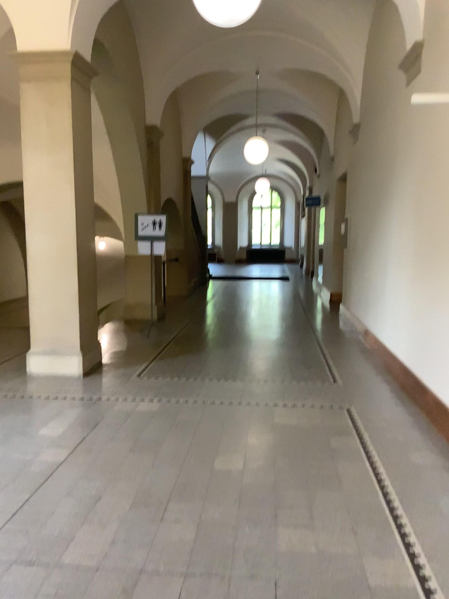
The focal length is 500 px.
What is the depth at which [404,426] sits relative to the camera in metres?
4.15

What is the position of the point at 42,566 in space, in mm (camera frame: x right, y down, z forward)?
(-852, 1283, 2338)

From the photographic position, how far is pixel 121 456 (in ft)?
11.7

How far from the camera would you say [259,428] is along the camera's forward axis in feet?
13.5

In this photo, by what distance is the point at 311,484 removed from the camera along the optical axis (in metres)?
3.18

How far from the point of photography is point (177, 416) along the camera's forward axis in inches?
172

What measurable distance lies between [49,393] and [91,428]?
1051 millimetres

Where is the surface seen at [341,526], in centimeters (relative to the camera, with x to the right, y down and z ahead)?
(64, 127, 270)

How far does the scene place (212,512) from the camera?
2.83 m

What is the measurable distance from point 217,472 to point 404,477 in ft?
4.05

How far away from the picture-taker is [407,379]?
182 inches

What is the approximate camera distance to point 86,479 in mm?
3199

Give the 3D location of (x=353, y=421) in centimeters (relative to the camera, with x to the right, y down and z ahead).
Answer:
(112, 110, 429)

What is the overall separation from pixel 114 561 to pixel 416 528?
159 cm

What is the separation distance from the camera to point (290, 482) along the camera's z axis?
10.5 feet
